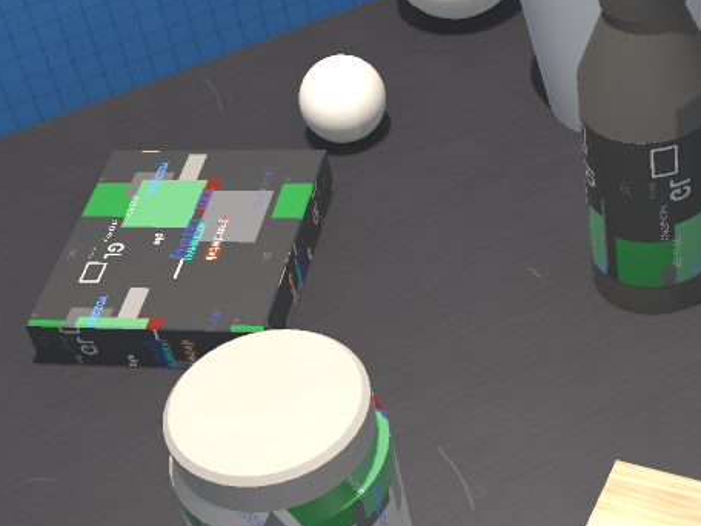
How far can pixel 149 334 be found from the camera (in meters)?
0.596

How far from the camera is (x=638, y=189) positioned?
21.42 inches

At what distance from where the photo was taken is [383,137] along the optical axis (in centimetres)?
69.9

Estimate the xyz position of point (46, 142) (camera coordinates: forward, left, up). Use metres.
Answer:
(0.742, 0.149, 0.059)

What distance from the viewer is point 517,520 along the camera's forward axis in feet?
1.711

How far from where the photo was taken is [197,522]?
1.391 feet

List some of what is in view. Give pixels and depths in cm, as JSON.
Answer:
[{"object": "ball", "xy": [342, 99], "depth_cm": 67.2}, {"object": "bottle", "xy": [649, 136], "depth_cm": 52.7}, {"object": "jar", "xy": [299, 514], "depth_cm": 41.3}]

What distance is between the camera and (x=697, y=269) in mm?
574

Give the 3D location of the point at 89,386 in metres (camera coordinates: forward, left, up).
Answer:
(0.608, 0.105, -0.050)

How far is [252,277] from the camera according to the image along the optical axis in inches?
23.84

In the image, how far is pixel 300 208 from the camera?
633mm
